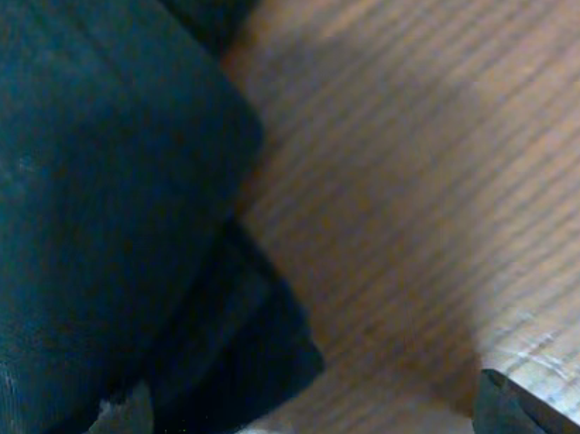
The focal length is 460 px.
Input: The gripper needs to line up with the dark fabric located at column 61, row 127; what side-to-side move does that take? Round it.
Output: 5 cm left
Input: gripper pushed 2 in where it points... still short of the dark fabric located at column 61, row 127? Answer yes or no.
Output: no
